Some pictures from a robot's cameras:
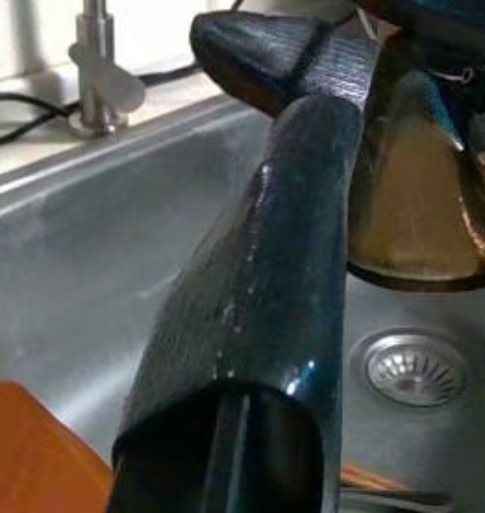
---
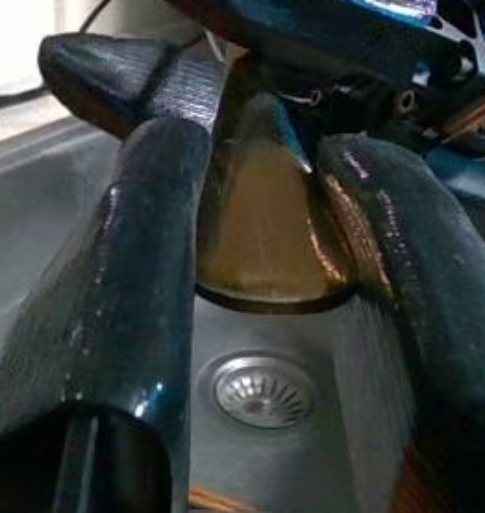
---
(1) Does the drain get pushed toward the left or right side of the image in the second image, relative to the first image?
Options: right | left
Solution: left
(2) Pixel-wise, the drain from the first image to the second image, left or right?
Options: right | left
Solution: left
